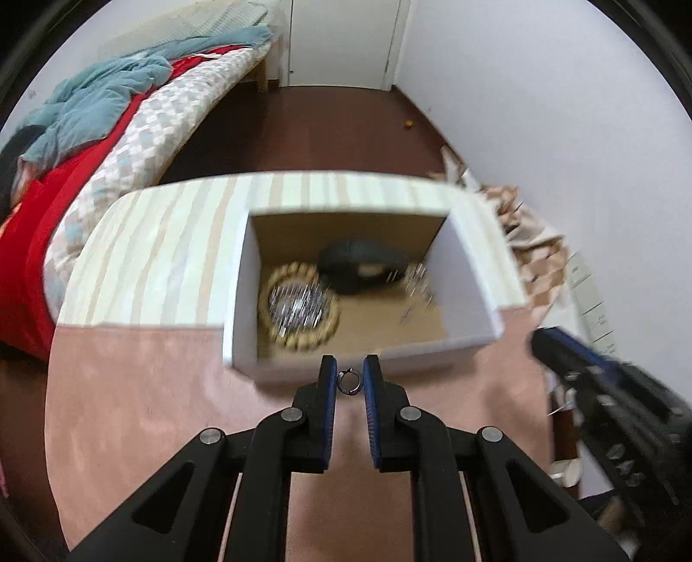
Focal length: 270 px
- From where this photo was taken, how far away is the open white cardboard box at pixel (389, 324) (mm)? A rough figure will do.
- 238 mm
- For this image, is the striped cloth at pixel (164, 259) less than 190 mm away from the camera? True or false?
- False
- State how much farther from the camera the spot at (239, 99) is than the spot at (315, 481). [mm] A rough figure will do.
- 1299 mm
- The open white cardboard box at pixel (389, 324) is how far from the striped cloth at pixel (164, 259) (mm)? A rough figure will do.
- 250 mm
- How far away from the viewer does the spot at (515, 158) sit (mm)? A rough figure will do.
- 775 mm
